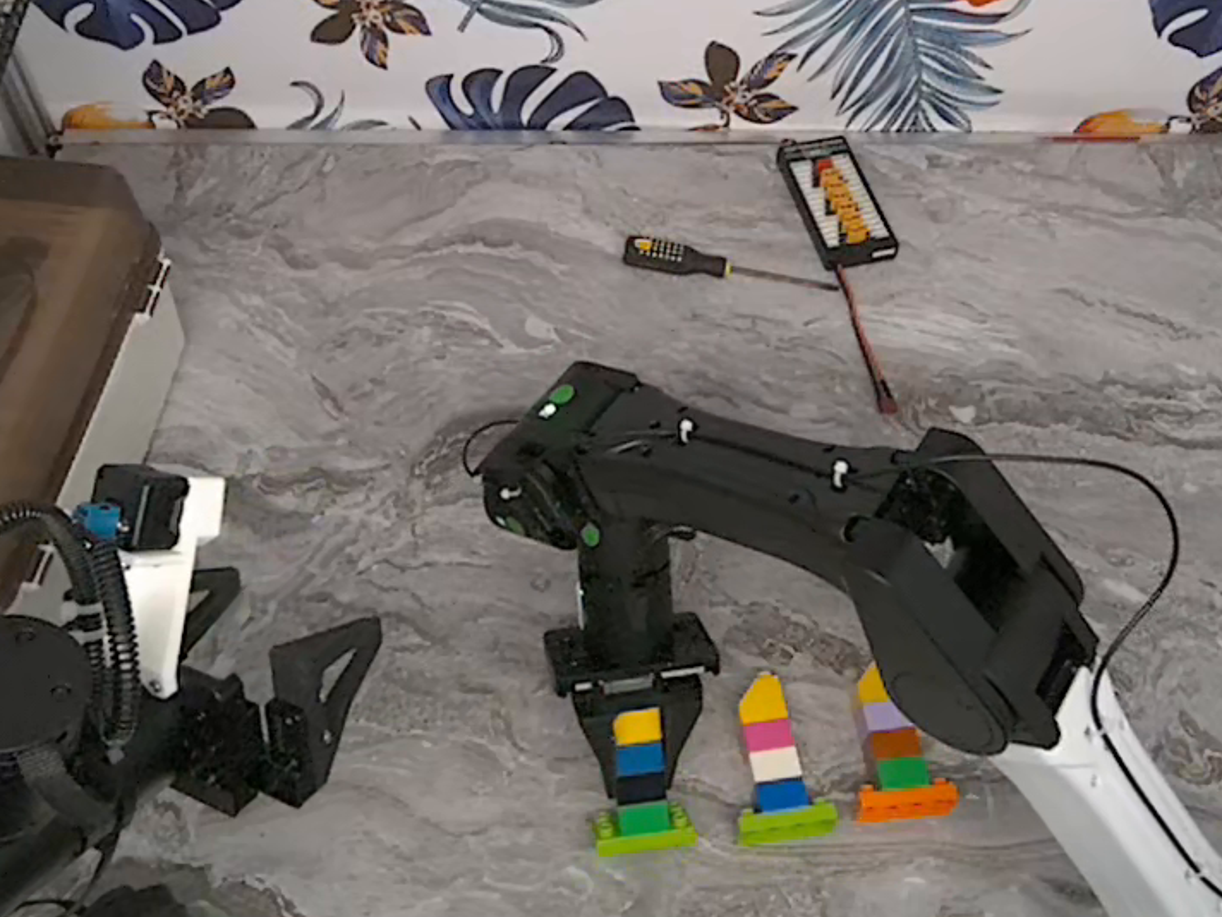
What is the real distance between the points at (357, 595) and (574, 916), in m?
0.270
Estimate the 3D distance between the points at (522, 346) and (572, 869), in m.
0.416
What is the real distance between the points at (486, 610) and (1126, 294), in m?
0.623
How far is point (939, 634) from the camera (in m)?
0.563
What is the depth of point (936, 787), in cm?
83.0
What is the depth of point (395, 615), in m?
0.931
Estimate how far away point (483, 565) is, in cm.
95.9
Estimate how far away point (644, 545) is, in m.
0.767
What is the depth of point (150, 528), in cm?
51.7
